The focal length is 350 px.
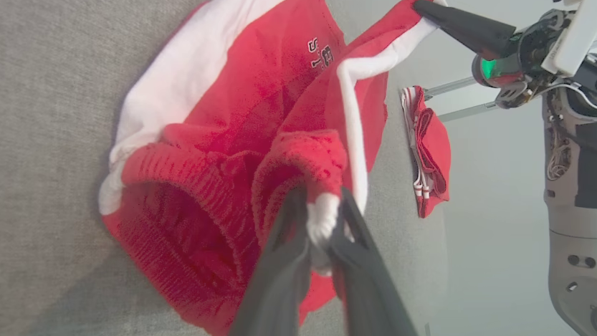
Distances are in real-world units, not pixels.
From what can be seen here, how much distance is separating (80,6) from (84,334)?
0.483 ft

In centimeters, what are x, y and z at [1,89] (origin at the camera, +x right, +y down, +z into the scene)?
(-11.1, -2.9, 13.7)

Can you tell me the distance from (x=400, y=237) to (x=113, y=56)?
17.57 inches

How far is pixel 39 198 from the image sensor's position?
0.14 meters

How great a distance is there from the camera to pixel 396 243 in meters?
0.49

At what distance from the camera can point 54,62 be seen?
155mm

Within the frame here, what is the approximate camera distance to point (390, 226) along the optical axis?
487mm

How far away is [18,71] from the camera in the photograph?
14.3 centimetres

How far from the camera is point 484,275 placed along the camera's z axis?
0.90 metres

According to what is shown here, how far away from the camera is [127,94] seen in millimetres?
181

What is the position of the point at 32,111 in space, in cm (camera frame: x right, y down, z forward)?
(-10.5, -2.2, 14.4)

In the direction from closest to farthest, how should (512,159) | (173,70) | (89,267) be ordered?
(89,267), (173,70), (512,159)

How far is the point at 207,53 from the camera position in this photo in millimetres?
220

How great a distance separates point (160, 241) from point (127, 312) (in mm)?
36

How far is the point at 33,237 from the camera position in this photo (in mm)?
138

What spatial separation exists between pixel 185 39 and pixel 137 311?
0.491ft

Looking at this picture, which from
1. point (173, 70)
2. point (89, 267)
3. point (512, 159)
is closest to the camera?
point (89, 267)

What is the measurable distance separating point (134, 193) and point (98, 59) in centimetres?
6.6

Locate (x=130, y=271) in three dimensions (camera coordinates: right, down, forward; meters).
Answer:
(-0.078, 0.048, 0.169)

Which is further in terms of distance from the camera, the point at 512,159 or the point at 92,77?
the point at 512,159

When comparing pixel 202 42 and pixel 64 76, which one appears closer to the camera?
pixel 64 76

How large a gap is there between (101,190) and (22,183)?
0.097 ft
